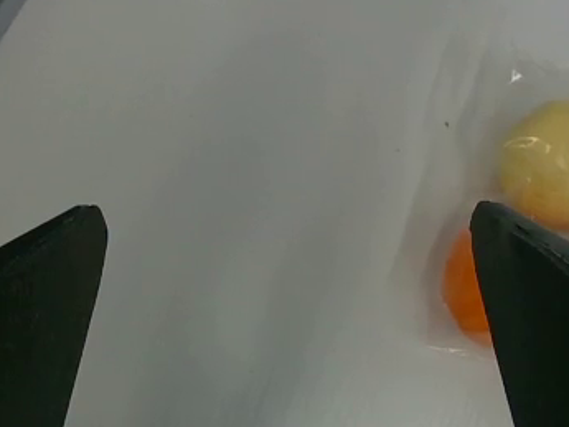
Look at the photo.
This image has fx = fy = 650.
After a 9 centimeters push forward along its pointing axis, is the end effector still shy of the yellow fruit seen at [564, 152]? Yes
Is the gripper currently to the right of the yellow fruit seen at [564, 152], so that it must move left? No
